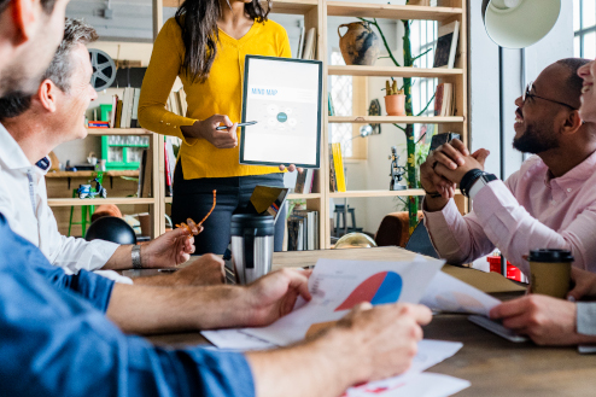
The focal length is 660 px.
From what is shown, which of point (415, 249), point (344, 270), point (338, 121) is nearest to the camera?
point (344, 270)

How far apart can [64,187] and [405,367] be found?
886cm

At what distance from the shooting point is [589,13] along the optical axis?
5.78 metres

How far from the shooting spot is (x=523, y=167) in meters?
2.10

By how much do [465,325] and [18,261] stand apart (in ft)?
2.35

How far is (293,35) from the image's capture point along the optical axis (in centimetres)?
1058

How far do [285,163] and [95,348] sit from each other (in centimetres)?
176

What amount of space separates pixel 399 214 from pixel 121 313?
3369 mm

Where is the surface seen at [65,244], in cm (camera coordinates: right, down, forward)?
(-61, 12, 178)

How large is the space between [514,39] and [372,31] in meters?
1.77

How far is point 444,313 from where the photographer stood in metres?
1.13

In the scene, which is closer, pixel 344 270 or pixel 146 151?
pixel 344 270

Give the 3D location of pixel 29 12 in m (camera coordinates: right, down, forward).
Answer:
(-0.27, -0.19, 0.68)

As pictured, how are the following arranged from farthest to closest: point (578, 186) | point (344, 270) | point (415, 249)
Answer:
point (415, 249), point (578, 186), point (344, 270)

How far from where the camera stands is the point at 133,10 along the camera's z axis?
380 inches

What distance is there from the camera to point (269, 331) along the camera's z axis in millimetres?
1023

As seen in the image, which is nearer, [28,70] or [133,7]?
[28,70]

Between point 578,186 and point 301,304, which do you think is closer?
point 301,304

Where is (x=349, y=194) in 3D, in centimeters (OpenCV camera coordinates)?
(33, -2, 416)

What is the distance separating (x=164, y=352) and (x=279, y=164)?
172 cm

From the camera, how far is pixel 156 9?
3818mm

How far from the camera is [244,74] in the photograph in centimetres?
226

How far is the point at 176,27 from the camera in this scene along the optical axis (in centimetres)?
235
